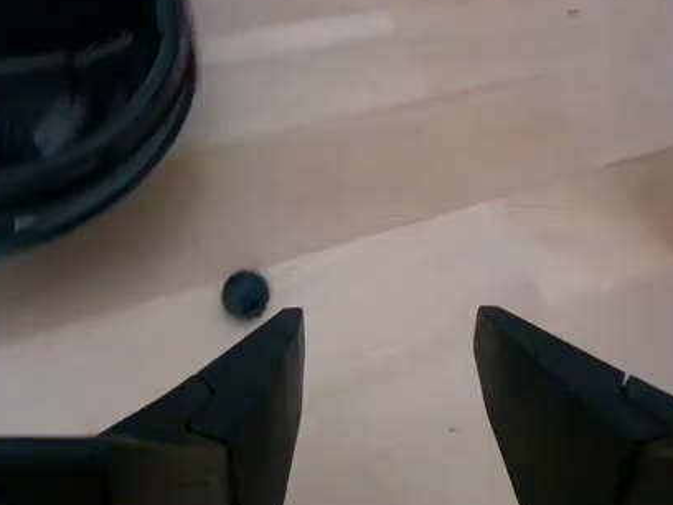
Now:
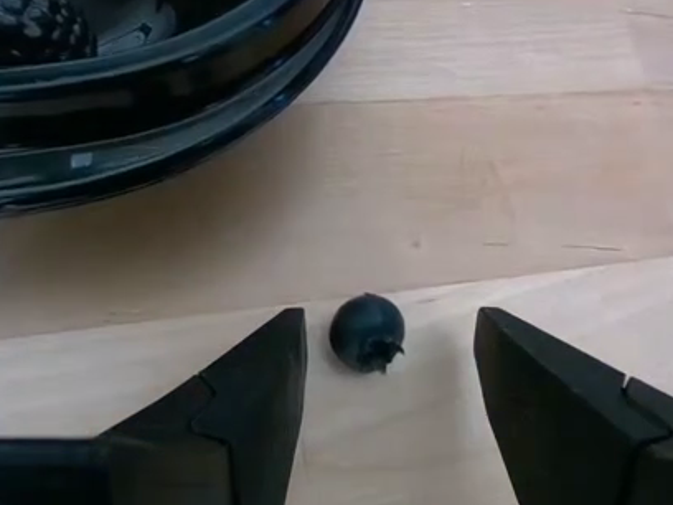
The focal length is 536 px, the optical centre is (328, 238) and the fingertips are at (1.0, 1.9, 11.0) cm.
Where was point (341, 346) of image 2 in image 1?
[230, 305]
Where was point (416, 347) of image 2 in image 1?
[282, 299]
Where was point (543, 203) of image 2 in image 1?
[362, 189]
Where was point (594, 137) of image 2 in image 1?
[395, 137]
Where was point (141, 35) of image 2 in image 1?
[63, 120]
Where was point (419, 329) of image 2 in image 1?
[282, 288]
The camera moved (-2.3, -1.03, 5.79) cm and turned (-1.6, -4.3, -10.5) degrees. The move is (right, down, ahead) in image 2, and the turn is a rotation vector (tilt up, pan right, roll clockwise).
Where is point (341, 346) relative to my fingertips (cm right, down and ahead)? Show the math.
Same point in image 1: (230, 305)
Lens distortion: small
Corrected for the turn = (230, 305) rotated by (1.6, 4.3, 10.5) degrees = (262, 274)
Shift in x = 262 - 341 = -79 px
Pixels from centre = 262 - 328 = -66 px
Depth = (focal length · move right - pixels from centre · move ahead) / shift = (536 · (-2.3) - (-66) · 5.79) / (-79) = (-1232.8 - (-382.14)) / (-79) = -850.66 / (-79) = 10.8 cm
Right of the camera = (x - centre x) · depth / focal length = (341 - 328) · 10.8 / 536 = 0.3 cm
Down from the camera = (y - centre y) · depth / focal length = (346 - 238) · 10.8 / 536 = 2.2 cm
From the fingertips = (right, down, depth) - fingertips = (0.3, 2.2, 10.8) - (1.0, 1.9, 11.0) = (-0.7, 0.3, -0.2) cm
Between the fingers? yes
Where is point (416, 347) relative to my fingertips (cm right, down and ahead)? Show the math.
Same point in image 1: (282, 299)
Lens distortion: small
Corrected for the turn = (282, 299) rotated by (1.6, 4.3, 10.5) degrees = (313, 278)
Shift in x = 313 - 416 = -103 px
Pixels from centre = 313 - 328 = -15 px
Depth = (focal length · move right - pixels from centre · move ahead) / shift = (536 · (-2.3) - (-15) · 5.79) / (-103) = (-1232.8 - (-86.85)) / (-103) = -1145.95 / (-103) = 11.1 cm
Right of the camera = (x - centre x) · depth / focal length = (416 - 328) · 11.1 / 536 = 1.8 cm
Down from the camera = (y - centre y) · depth / focal length = (347 - 238) · 11.1 / 536 = 2.3 cm
From the fingertips = (right, down, depth) - fingertips = (1.8, 2.3, 11.1) - (1.0, 1.9, 11.0) = (0.8, 0.4, 0.1) cm
Between the fingers? yes
